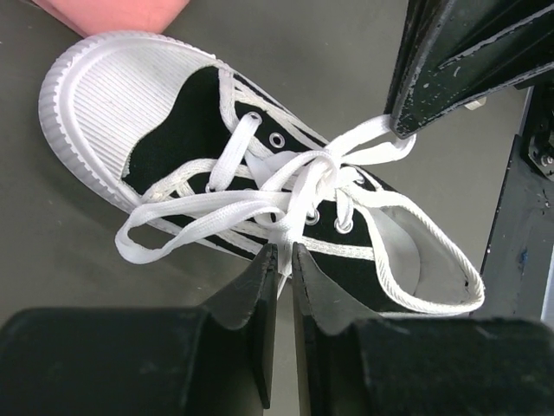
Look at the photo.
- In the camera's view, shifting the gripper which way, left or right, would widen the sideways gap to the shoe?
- right
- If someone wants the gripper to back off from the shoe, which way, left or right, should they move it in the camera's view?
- right
